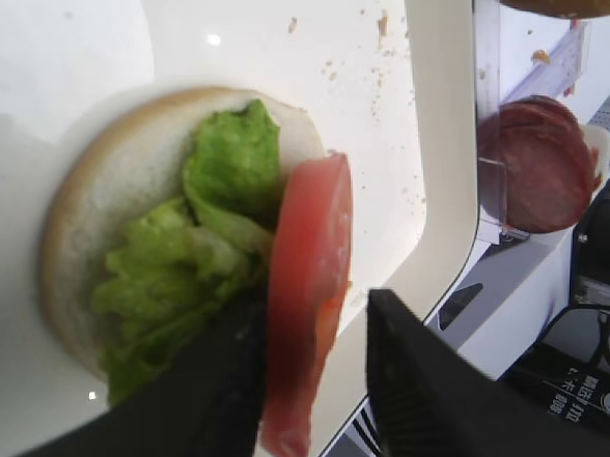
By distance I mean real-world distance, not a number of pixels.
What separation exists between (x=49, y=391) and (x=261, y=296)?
67mm

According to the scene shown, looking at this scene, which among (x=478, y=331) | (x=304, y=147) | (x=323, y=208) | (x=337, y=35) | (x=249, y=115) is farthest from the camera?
(x=478, y=331)

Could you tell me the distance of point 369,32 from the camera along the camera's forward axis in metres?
0.184

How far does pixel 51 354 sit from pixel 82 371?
11mm

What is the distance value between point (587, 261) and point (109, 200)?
40.1cm

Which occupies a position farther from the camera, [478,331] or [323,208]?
[478,331]

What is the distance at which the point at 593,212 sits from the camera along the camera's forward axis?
0.406 metres

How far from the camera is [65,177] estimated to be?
12.1cm

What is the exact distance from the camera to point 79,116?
11.9 centimetres

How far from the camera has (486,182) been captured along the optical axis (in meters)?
0.247

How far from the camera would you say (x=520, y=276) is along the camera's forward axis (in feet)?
1.322

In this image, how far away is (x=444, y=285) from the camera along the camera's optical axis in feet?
0.817

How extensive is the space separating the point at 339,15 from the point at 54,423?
5.90 inches

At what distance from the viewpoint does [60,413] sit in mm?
141

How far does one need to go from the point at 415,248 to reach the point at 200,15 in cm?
16.9

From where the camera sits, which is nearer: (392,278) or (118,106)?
(118,106)

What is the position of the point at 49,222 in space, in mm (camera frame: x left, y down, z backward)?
(59, -2, -120)

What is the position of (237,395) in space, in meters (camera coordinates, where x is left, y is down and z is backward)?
(0.011, 0.027, -0.084)

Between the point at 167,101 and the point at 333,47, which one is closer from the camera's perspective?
the point at 167,101

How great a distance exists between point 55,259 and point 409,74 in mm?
154

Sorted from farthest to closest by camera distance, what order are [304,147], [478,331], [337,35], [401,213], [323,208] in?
1. [478,331]
2. [401,213]
3. [337,35]
4. [304,147]
5. [323,208]

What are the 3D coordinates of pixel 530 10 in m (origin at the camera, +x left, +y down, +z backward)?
(-0.089, -0.086, -0.197)

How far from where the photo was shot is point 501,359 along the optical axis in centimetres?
47.6
